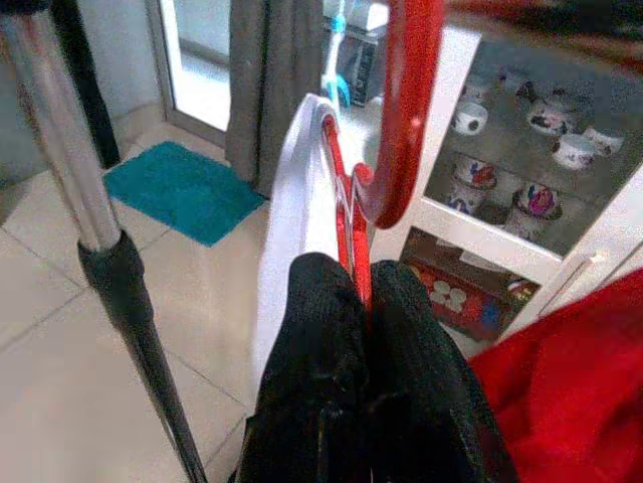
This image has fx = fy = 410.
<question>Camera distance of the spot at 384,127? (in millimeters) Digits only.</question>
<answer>61</answer>
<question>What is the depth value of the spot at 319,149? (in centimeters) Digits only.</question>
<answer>17.0</answer>
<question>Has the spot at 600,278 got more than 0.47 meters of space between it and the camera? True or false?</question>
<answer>True</answer>
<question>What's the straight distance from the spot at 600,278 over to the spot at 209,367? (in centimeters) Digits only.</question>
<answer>77.4</answer>
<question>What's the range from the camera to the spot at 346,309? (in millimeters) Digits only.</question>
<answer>73</answer>
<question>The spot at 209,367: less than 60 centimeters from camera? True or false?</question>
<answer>False</answer>
